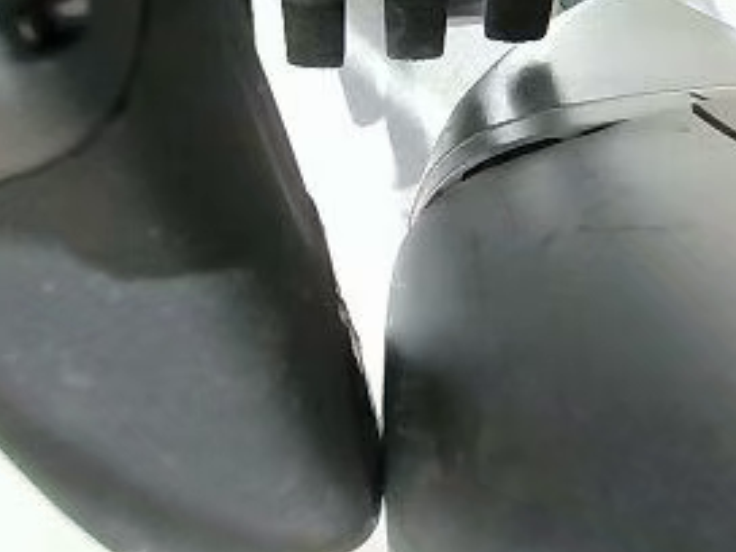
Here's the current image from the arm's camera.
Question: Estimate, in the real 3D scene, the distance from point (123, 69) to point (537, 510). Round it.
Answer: 5 centimeters

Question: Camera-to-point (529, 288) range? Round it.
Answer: 8 centimeters

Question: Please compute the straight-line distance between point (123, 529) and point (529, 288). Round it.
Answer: 5 centimeters

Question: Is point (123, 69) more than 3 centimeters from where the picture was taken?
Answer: yes

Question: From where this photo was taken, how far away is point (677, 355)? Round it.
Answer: 7 centimeters

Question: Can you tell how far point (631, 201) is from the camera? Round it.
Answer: 9 centimeters

